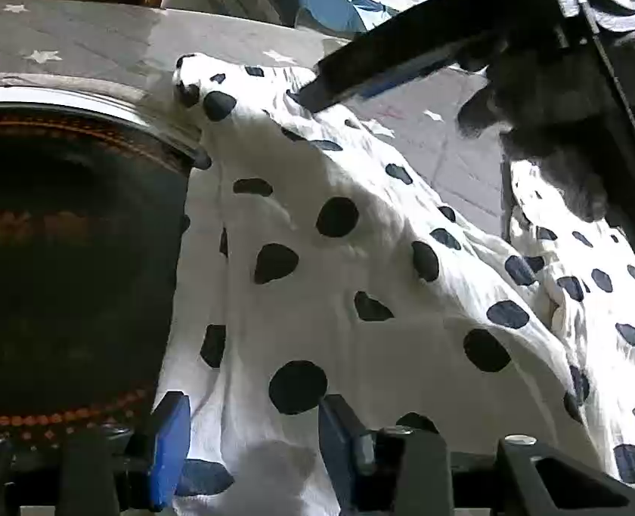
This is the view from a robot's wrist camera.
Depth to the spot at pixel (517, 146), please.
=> 0.226 meters or so.
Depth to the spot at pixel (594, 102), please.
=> 0.194 meters or so.
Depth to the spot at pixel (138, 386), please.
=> 0.176 meters or so.
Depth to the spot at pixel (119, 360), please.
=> 0.181 meters or so.
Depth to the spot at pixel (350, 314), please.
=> 0.205 meters or so.
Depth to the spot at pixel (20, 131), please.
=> 0.263 meters or so.
